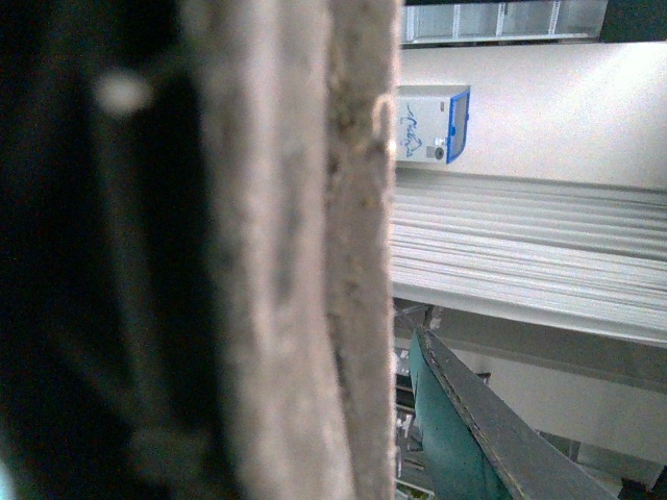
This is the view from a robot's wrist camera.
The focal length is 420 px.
point (463, 404) camera distance - 74 millimetres
closest between point (431, 356) and point (522, 464) - Point (522, 464)
spatial distance point (451, 442) to point (431, 356) - 16 millimetres
